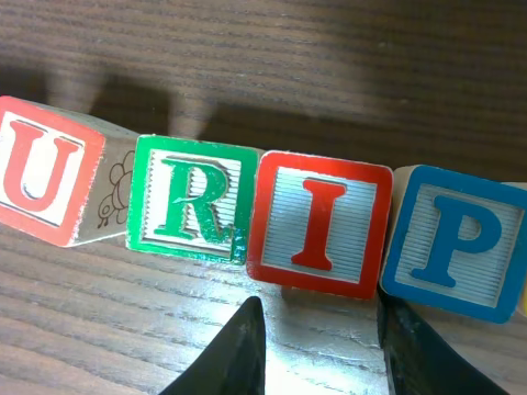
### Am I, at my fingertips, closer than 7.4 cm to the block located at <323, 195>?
Yes

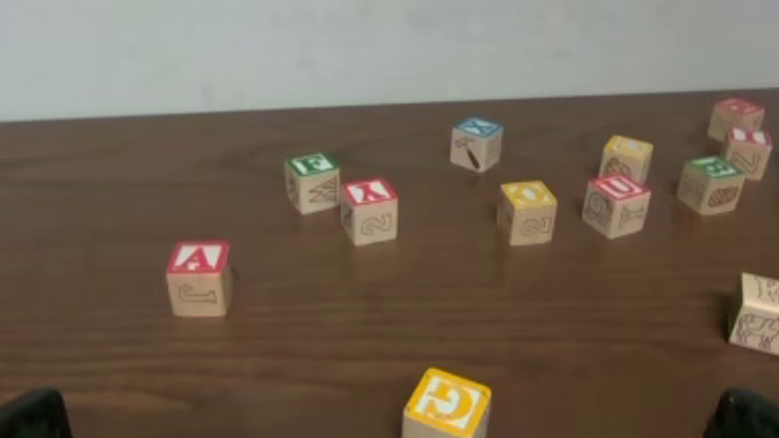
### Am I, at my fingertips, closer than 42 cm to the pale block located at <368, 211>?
Yes

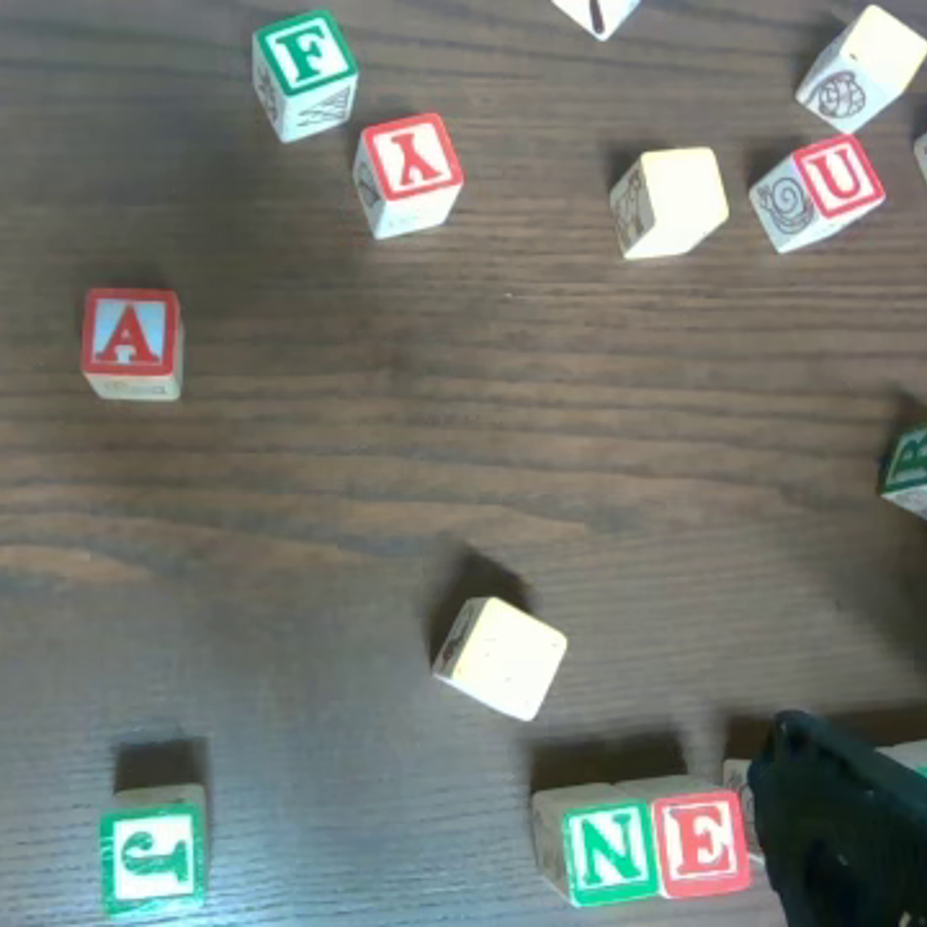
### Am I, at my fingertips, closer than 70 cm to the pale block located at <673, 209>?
Yes

